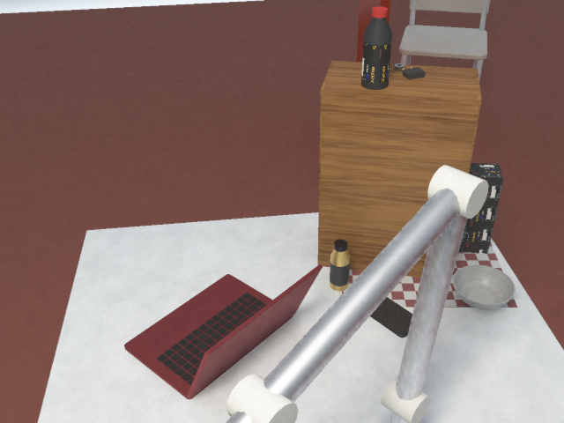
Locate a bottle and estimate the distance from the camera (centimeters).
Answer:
(339,266), 141.1 centimeters

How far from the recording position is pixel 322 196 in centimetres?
141.7

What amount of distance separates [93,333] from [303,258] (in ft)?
1.71

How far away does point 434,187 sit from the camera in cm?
80.5

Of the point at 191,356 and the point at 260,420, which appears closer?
the point at 260,420

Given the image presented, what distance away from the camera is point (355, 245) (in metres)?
1.47

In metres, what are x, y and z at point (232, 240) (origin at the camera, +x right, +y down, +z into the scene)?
(-0.129, 0.074, 1.625)

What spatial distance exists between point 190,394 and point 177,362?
101 mm

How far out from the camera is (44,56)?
179.04 inches

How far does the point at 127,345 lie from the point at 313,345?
72.7cm

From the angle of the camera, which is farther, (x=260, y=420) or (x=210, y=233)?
(x=210, y=233)

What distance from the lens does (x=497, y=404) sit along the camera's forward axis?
3.878ft

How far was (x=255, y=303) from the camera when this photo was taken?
1405 mm

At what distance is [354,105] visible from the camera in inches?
50.26

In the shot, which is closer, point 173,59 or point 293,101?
point 293,101

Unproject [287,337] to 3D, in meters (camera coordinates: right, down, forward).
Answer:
(0.012, 0.269, 1.334)

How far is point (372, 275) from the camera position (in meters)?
0.73

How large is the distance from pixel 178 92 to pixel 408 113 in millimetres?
2902

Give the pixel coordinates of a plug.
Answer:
(413, 73)
